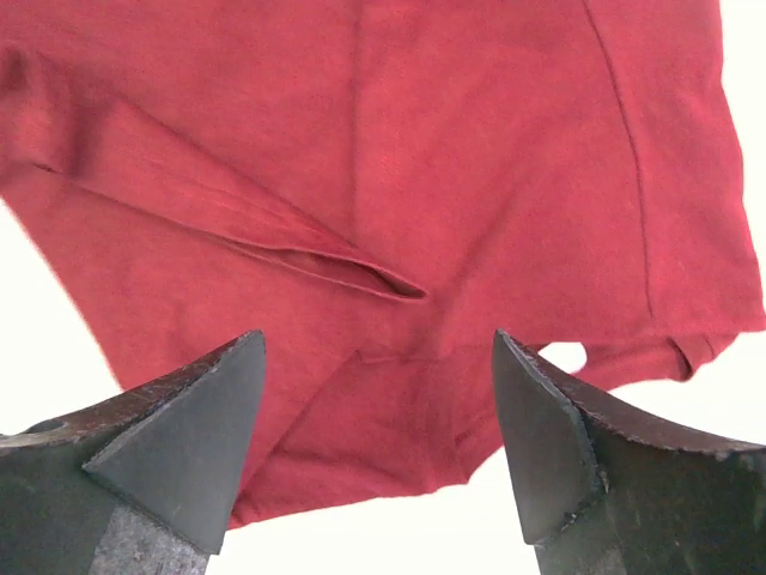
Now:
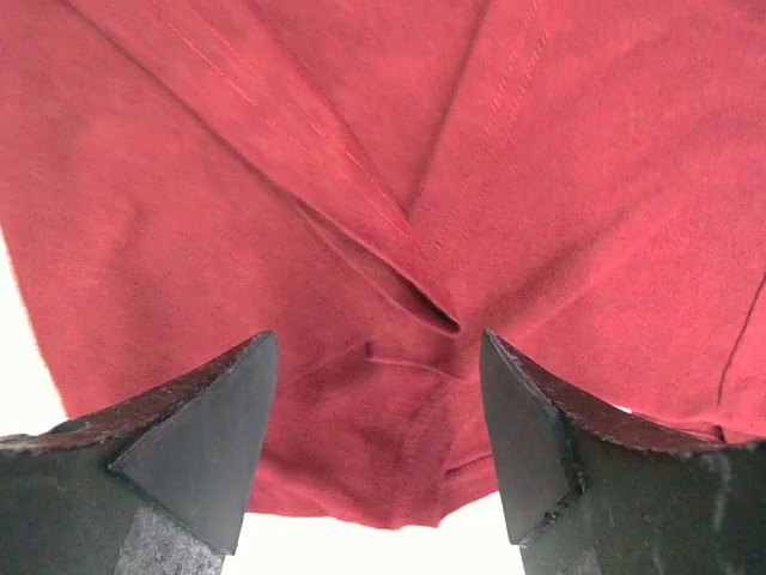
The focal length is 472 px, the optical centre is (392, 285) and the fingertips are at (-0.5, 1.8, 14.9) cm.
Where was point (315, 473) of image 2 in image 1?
[356, 463]
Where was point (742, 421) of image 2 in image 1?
[677, 325]
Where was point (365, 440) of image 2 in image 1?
[385, 426]
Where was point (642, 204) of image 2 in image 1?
[519, 191]
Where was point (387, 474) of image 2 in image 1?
[410, 451]
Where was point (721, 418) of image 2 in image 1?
[660, 329]
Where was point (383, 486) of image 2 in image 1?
[411, 462]
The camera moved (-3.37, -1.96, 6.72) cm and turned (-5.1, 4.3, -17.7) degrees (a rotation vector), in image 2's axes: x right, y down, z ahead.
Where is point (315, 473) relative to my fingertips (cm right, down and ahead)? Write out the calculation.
In image 1: (356, 463)
Lens distortion: small
Without the rotation = (356, 463) rotated by (5.1, -4.3, 17.7) degrees = (277, 395)
Shift in y = 395 - 473 = -78 px
Pixels from centre = 395 - 285 = 110 px
Depth = (focal length × move down - pixels from centre × move ahead) / shift = (472 × (-1.96) - 110 × 6.72) / (-78) = (-925.12 - 739.2) / (-78) = -1664.32 / (-78) = 21.3 cm
Right of the camera = (x - centre x) × depth / focal length = (315 - 392) × 21.3 / 472 = -3.5 cm
Down from the camera = (y - centre y) × depth / focal length = (473 - 285) × 21.3 / 472 = 8.5 cm
From the fingertips = (right, down, depth) - fingertips = (-3.5, 8.5, 21.3) - (-0.5, 1.8, 14.9) = (-3.0, 6.7, 6.4) cm
Would closing now pinch that exact spot? no
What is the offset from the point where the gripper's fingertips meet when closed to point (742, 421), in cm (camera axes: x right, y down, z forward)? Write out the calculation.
In image 1: (677, 325)
Lens distortion: small
Without the rotation = (677, 325) rotated by (5.1, -4.3, 17.7) degrees = (611, 358)
Shift in x = 611 - 742 = -131 px
Pixels from centre = 611 - 392 = 219 px
Depth = (focal length × move right - pixels from centre × move ahead) / shift = (472 × (-3.37) - 219 × 6.72) / (-131) = (-1590.64 - 1471.68) / (-131) = -3062.32 / (-131) = 23.4 cm
Right of the camera ≈ 17.6 cm
Down from the camera ≈ 6.8 cm
From the fingertips = (right, down, depth) - fingertips = (17.6, 6.8, 23.4) - (-0.5, 1.8, 14.9) = (18.1, 5.0, 8.5) cm
Would closing now pinch that exact spot? no
